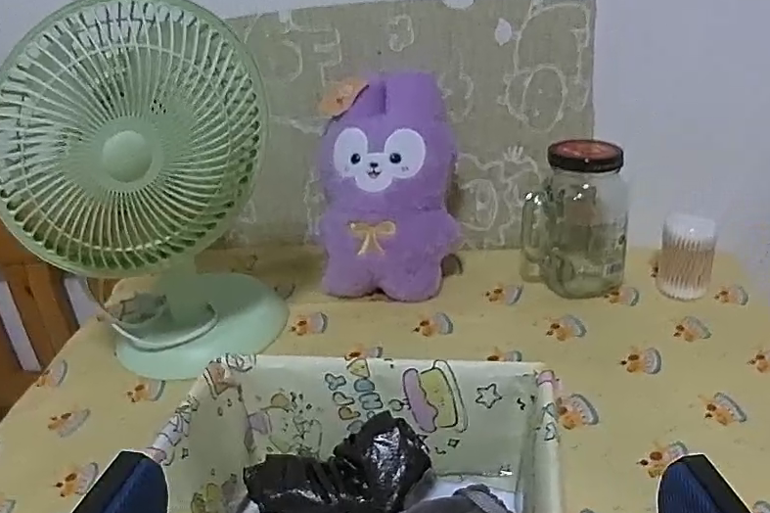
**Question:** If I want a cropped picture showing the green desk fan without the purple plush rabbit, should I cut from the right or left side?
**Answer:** Right

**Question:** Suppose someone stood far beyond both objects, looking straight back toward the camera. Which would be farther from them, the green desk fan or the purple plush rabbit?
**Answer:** The green desk fan

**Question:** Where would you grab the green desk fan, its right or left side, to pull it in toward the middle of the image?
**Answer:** Right

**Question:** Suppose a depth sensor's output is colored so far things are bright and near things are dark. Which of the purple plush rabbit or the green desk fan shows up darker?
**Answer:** The green desk fan

